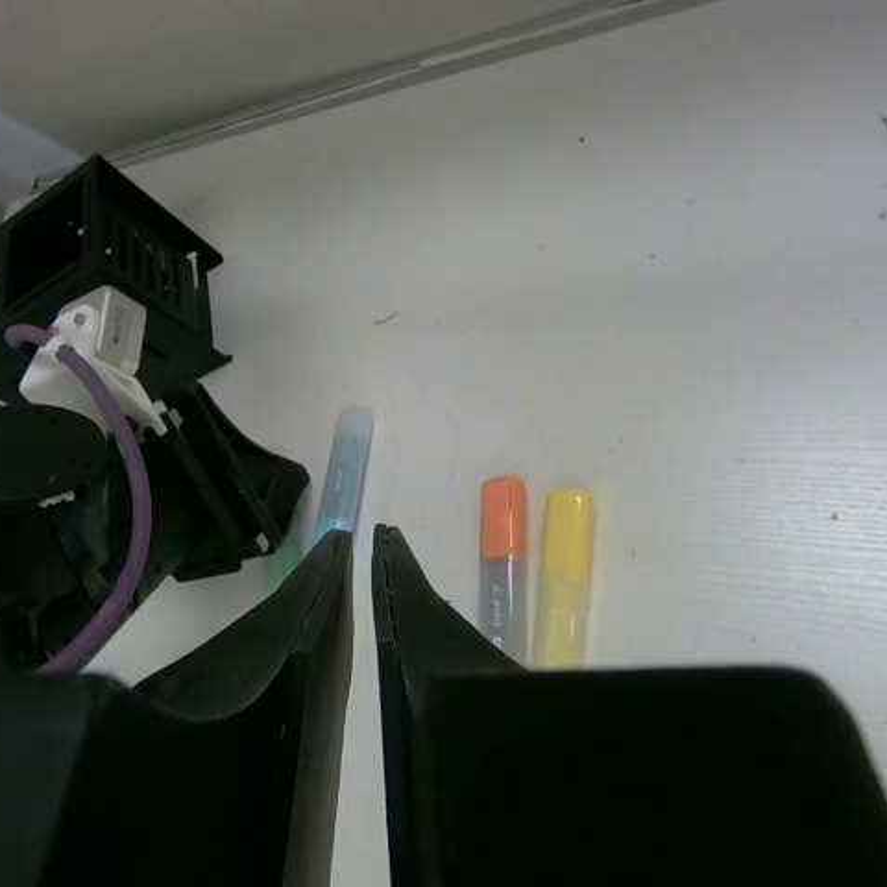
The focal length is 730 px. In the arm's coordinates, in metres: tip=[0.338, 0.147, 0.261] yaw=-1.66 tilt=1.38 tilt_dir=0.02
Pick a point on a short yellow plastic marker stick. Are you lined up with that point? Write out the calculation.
Short yellow plastic marker stick: pixel (568, 531)
Where the gripper would land, going straight down: (632, 694)
Offset right in the image ≈ -0.015 m
Offset up in the image ≈ 0.075 m
Image right, in the arm's axes = (cos(yaw), sin(yaw)) = (cos(-1.66), sin(-1.66)) = (-0.089, -0.996)
Image up, in the arm's axes = (-sin(yaw), cos(yaw)) = (0.996, -0.089)
Move = offset right × image right + offset up × image up = -0.015 × (-0.089, -0.996) + 0.075 × (0.996, -0.089) = (0.076, 0.008) m
Goal = tip + move = (0.338, 0.147) + (0.076, 0.008) = (0.414, 0.155) m
Length of the move = √(0.076² + 0.008²) = 0.076 m
Lined up (within 0.02 m)? 0.076 ≥ 0.02, so no
